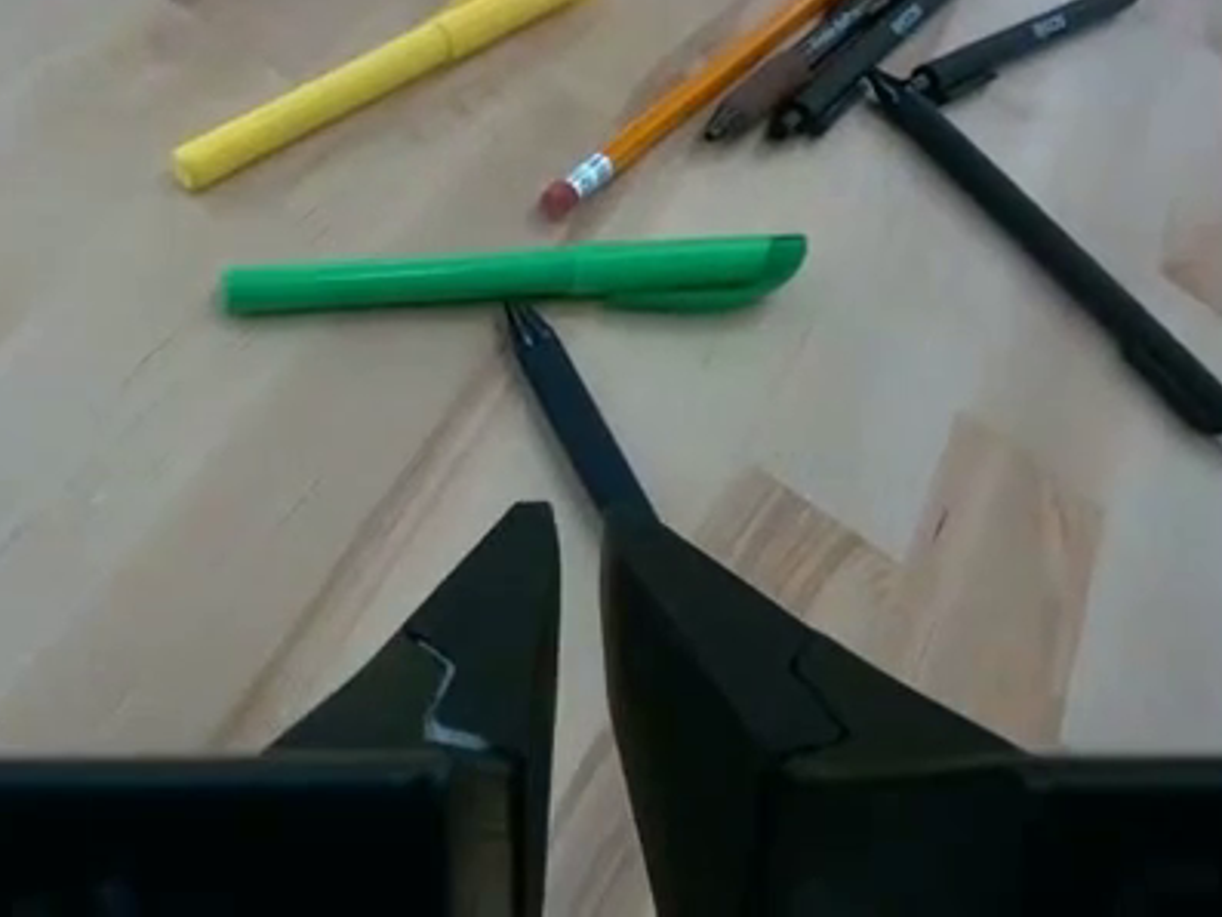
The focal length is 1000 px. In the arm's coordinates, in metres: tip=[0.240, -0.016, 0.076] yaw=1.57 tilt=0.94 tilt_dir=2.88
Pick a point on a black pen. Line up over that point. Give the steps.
Black pen: pixel (570, 410)
Where the gripper would land: (394, 713)
Gap right in the picture: about 0.031 m
Gap up in the picture: about 0.060 m
Picture right, in the arm's axes = (cos(yaw), sin(yaw)) = (cos(1.57), sin(1.57)) = (0.001, 1.000)
Picture up, in the arm's axes = (-sin(yaw), cos(yaw)) = (-1.000, 0.001)
Move = gap right * picture right + gap up * picture up = 0.031 * (0.001, 1.000) + 0.060 * (-1.000, 0.001) = (-0.060, 0.031) m
Goal = tip + move = (0.240, -0.016) + (-0.060, 0.031) = (0.180, 0.015) m
Length of the move = sqrt((-0.060)^2 + 0.031^2) = 0.068 m
Lined up before moving (within 0.02 m)? 0.068 >= 0.02, so no
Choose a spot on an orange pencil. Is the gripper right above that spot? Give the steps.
Orange pencil: pixel (709, 84)
Where the gripper would land: (394, 713)
Gap right in the picture: about 0.075 m
Gap up in the picture: about 0.165 m
Picture right, in the arm's axes = (cos(yaw), sin(yaw)) = (cos(1.57), sin(1.57)) = (0.001, 1.000)
Picture up, in the arm's axes = (-sin(yaw), cos(yaw)) = (-1.000, 0.001)
Move = gap right * picture right + gap up * picture up = 0.075 * (0.001, 1.000) + 0.165 * (-1.000, 0.001) = (-0.165, 0.075) m
Goal = tip + move = (0.240, -0.016) + (-0.165, 0.075) = (0.075, 0.059) m
Length of the move = sqrt((-0.165)^2 + 0.075^2) = 0.181 m
Lined up (within 0.02 m)? 0.181 >= 0.02, so no
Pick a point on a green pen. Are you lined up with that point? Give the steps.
Green pen: pixel (512, 275)
Where the gripper would land: (394, 713)
Gap right in the picture: about 0.018 m
Gap up in the picture: about 0.090 m
Picture right, in the arm's axes = (cos(yaw), sin(yaw)) = (cos(1.57), sin(1.57)) = (0.001, 1.000)
Picture up, in the arm's axes = (-sin(yaw), cos(yaw)) = (-1.000, 0.001)
Move = gap right * picture right + gap up * picture up = 0.018 * (0.001, 1.000) + 0.090 * (-1.000, 0.001) = (-0.090, 0.018) m
Goal = tip + move = (0.240, -0.016) + (-0.090, 0.018) = (0.150, 0.002) m
Length of the move = sqrt((-0.090)^2 + 0.018^2) = 0.092 m
Lined up (within 0.02 m)? 0.092 >= 0.02, so no
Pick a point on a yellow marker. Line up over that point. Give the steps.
Yellow marker: pixel (389, 72)
Where the gripper would land: (394, 713)
Gap right in the picture: about -0.012 m
Gap up in the picture: about 0.143 m
Picture right, in the arm's axes = (cos(yaw), sin(yaw)) = (cos(1.57), sin(1.57)) = (0.001, 1.000)
Picture up, in the arm's axes = (-sin(yaw), cos(yaw)) = (-1.000, 0.001)
Move = gap right * picture right + gap up * picture up = -0.012 * (0.001, 1.000) + 0.143 * (-1.000, 0.001) = (-0.143, -0.012) m
Goal = tip + move = (0.240, -0.016) + (-0.143, -0.012) = (0.097, -0.028) m
Length of the move = sqrt((-0.143)^2 + (-0.012)^2) = 0.144 m
Lined up before moving (within 0.02 m)? 0.144 >= 0.02, so no
